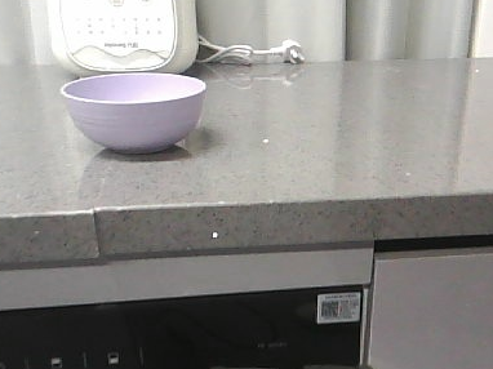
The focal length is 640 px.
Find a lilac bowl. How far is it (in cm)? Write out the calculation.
Position in the image: (130, 112)
Endpoints: (70, 113), (200, 113)
Size in pixels = 200 - 70 = 130 px
Real size ≈ 11.6 cm
Depth = focal length · real size / size in pixels = 640 · 11.6 / 130 = 57.1 cm
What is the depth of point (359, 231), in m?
0.530
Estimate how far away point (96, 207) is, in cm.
49.3
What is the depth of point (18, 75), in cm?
95.6
